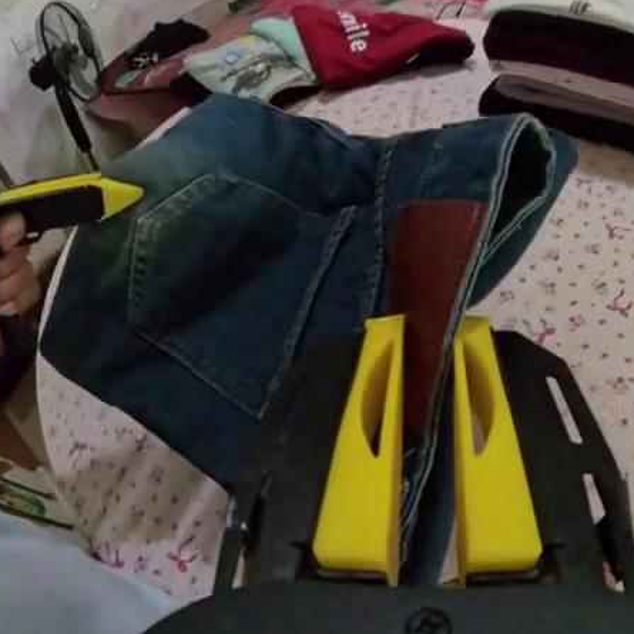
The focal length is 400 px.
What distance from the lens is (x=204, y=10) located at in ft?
5.78

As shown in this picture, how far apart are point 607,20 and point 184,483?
0.71 meters

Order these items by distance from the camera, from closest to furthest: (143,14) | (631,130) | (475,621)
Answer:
(475,621), (631,130), (143,14)

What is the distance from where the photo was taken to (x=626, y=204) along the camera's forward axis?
0.39m

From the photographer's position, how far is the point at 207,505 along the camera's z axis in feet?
1.16

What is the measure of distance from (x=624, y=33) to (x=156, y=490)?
758mm

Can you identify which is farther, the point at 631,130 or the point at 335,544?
the point at 631,130

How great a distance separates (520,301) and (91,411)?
1.688ft

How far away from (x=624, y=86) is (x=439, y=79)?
0.38m

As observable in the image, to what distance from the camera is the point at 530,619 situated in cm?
3.9

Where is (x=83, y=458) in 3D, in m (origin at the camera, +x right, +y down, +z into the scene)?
(-0.287, 0.161, 0.433)

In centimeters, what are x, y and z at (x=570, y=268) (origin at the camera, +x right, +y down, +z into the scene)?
(26.8, -5.4, 36.7)

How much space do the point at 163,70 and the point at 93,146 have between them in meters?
0.47

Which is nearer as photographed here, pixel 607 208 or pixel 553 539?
pixel 553 539

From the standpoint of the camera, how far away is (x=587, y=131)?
1.501 feet

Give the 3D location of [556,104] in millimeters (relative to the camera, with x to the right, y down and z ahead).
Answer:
(333, -321, 466)

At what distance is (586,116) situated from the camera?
449mm

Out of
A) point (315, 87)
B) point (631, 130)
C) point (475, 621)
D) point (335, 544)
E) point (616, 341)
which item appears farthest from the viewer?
point (315, 87)

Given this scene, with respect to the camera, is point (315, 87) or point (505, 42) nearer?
point (505, 42)

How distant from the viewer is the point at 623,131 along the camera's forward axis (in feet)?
1.40

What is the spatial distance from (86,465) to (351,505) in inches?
18.72

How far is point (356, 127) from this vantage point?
24.97 inches

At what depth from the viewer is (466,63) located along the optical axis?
693mm
